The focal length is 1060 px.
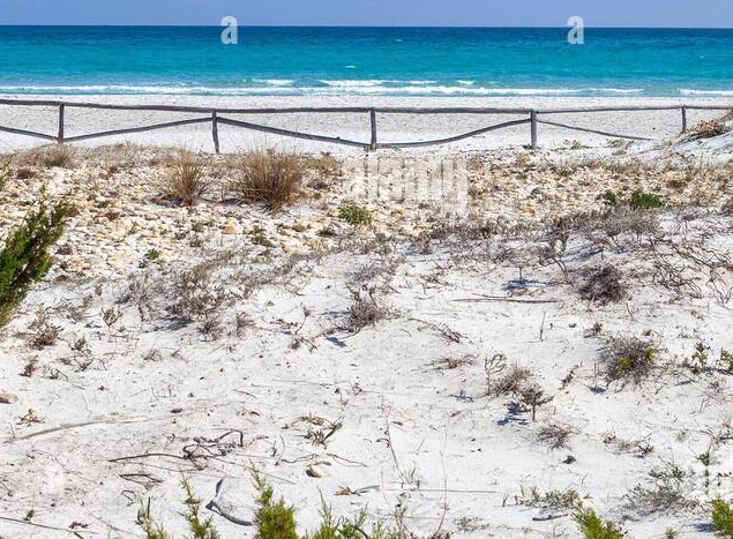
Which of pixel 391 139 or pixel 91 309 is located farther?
pixel 391 139

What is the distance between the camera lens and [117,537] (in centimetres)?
410

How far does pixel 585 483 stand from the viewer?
15.0 feet

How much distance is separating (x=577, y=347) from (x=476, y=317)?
0.70 meters

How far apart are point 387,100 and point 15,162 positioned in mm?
23045

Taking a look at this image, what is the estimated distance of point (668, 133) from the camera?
69.8 ft

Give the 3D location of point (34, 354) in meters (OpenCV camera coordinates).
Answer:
(-1.78, 0.45, 5.79)

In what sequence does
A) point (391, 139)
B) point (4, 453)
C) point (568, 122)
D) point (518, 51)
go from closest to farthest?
point (4, 453)
point (391, 139)
point (568, 122)
point (518, 51)

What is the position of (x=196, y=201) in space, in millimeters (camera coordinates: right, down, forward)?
(-1570, -635, 9922)

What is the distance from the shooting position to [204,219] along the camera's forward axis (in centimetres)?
919

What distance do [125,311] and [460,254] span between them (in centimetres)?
234

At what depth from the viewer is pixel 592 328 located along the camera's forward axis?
601 centimetres

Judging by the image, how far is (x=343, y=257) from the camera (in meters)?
7.49

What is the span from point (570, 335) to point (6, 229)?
517 centimetres

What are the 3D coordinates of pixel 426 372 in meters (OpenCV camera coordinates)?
(0.32, 0.54, 5.65)

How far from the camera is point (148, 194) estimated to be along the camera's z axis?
10.2 metres

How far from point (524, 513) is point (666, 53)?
64.5m

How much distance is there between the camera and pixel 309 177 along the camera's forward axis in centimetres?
1101

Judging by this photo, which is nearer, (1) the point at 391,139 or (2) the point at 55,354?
(2) the point at 55,354

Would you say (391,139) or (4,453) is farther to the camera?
(391,139)

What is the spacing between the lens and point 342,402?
211 inches

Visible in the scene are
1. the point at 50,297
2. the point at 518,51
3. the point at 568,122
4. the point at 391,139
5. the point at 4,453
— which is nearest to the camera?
the point at 4,453

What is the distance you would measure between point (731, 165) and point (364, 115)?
637 inches
